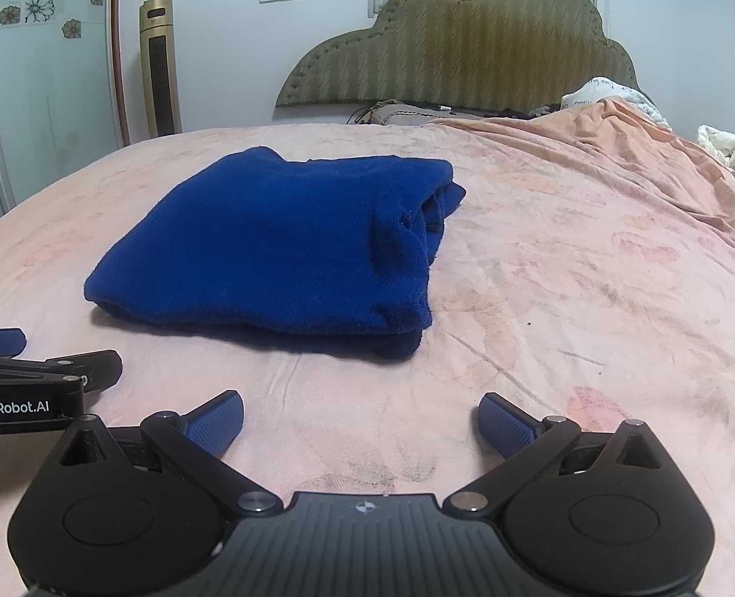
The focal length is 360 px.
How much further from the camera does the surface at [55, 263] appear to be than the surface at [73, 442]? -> 18.3 cm
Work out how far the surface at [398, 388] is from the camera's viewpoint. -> 15.4 cm
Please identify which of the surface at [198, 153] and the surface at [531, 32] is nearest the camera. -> The surface at [198, 153]
